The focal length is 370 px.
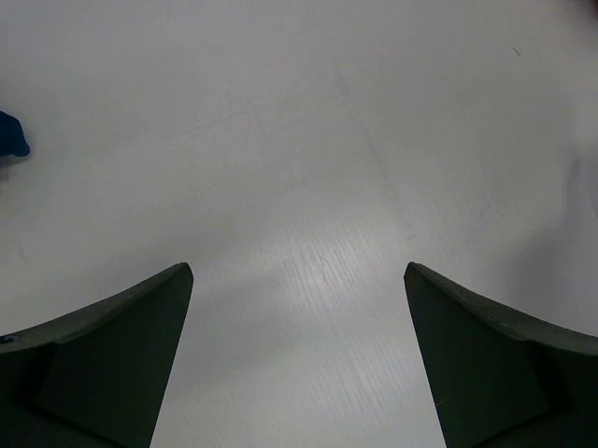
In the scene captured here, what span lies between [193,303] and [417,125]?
0.935 feet

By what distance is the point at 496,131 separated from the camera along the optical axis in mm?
397

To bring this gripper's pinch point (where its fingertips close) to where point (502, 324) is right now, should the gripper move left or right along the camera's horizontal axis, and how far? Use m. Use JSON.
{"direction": "right", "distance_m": 0.049}

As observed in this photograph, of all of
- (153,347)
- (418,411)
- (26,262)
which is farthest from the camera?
(418,411)

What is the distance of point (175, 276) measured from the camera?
131 millimetres

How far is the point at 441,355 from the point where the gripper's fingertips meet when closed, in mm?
62

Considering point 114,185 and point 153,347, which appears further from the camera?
point 114,185

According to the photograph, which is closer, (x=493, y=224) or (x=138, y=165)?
(x=138, y=165)

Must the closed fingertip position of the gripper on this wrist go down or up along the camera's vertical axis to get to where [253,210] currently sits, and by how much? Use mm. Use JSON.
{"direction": "up", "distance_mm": 35}

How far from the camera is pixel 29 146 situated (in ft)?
1.051

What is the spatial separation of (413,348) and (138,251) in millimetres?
270

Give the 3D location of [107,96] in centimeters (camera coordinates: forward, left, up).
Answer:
(33.7, 17.9, 12.4)

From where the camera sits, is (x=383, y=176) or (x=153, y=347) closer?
(x=153, y=347)

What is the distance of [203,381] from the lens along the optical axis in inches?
12.51

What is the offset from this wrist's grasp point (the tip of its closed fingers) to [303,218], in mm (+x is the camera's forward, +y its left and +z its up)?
(201, -4, 28)

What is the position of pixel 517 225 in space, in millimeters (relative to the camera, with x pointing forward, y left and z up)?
(385, -230, 5)

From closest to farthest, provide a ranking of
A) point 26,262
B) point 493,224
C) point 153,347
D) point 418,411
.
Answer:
point 153,347
point 26,262
point 418,411
point 493,224

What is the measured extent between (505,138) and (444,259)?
0.155 m

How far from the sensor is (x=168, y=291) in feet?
0.410

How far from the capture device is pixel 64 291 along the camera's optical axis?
0.310 m

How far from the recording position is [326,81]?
37.3 centimetres

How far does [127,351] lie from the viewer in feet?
0.315

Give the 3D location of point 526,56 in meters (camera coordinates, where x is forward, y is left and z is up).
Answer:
(0.417, -0.260, 0.200)

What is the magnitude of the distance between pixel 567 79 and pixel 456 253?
25.6 cm

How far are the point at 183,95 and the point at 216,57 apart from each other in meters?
0.051

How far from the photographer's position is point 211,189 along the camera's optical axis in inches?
13.42

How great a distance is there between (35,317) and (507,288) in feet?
1.450
